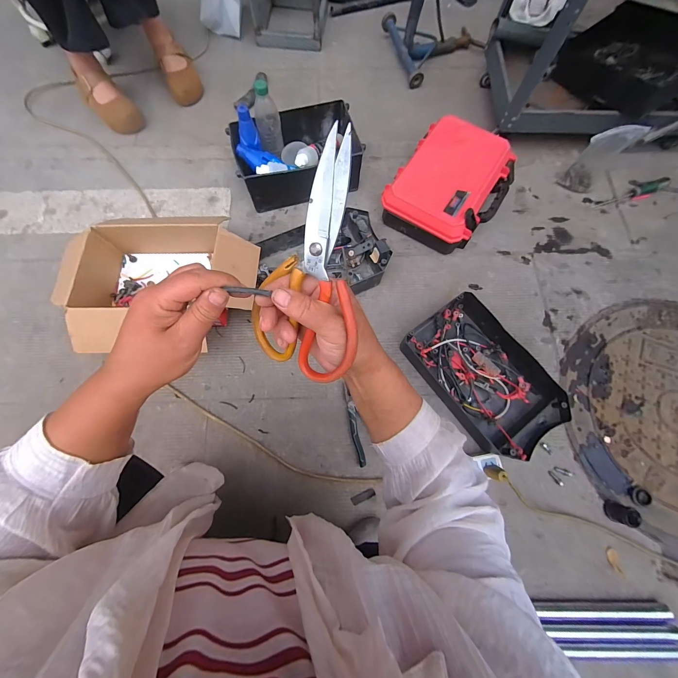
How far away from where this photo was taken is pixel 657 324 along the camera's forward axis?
792 millimetres

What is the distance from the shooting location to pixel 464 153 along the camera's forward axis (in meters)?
0.790

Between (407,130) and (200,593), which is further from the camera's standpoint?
(407,130)

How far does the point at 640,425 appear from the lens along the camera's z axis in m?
0.733

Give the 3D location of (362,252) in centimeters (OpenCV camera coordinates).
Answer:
(6.2, -23.2, 77.5)

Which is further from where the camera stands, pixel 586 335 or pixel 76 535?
pixel 586 335

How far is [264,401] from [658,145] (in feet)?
4.885

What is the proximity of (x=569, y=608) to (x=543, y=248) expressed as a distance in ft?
2.862

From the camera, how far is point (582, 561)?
0.627 m

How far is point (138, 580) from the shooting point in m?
0.165

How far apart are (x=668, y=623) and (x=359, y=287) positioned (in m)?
0.997

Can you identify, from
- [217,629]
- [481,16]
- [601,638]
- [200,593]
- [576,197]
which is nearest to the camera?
[217,629]

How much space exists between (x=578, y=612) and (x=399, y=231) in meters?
0.973

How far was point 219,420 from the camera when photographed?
0.697 meters

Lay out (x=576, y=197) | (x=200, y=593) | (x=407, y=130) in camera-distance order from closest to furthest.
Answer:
(x=200, y=593) → (x=576, y=197) → (x=407, y=130)

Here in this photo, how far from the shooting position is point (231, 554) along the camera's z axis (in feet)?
0.900

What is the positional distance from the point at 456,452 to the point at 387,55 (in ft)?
4.445

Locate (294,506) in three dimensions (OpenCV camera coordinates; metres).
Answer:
(-0.101, 0.380, 0.654)

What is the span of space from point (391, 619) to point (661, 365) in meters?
1.012

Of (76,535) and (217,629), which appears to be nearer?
(217,629)

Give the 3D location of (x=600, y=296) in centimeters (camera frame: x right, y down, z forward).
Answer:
(72.7, -11.8, 80.2)

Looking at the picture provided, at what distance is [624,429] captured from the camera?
0.731 meters

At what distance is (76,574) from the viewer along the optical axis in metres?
0.183
